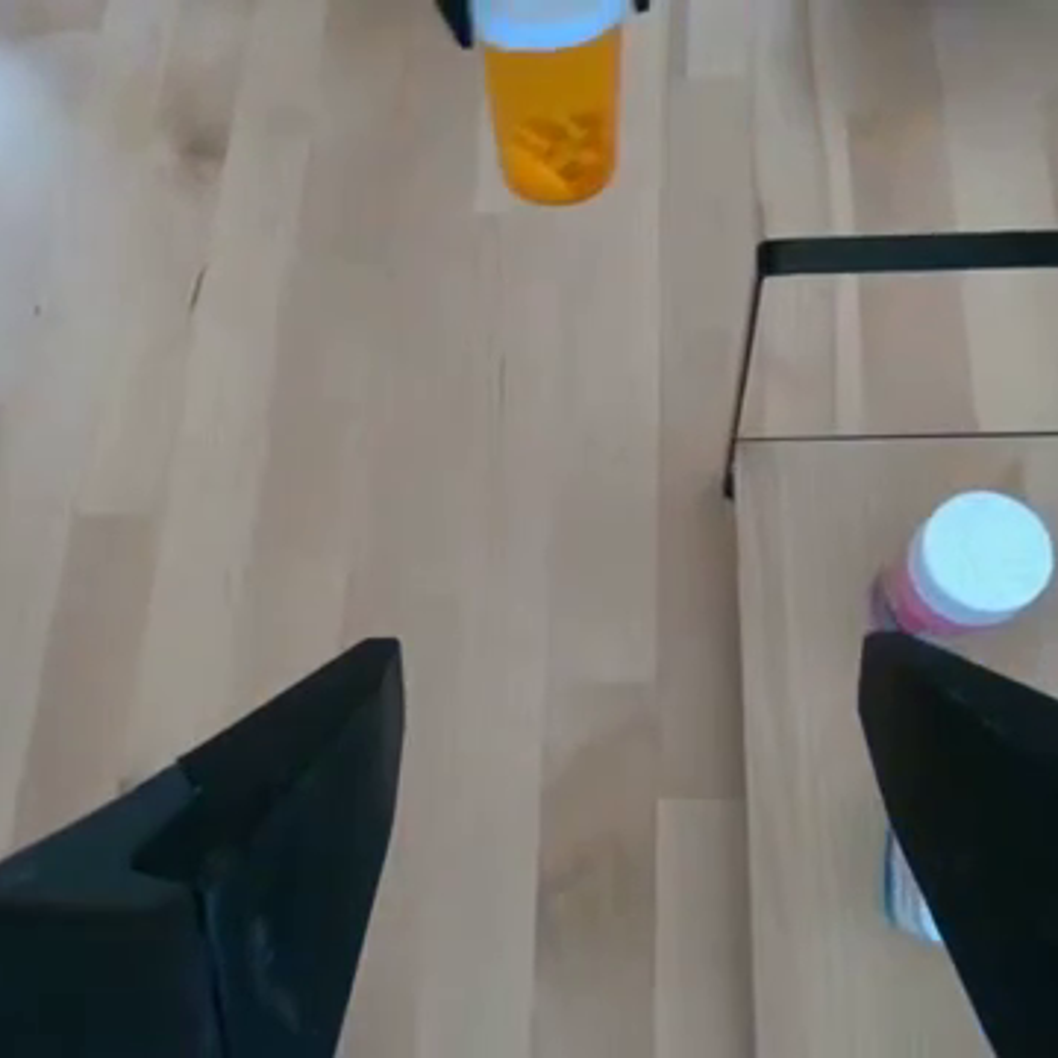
Input: Measured side to side, is the white cap at (983, 542) larger than 60 millimetres?
Output: no
Input: What is the depth value of the orange bottle at (565, 113)?
Output: 280 millimetres
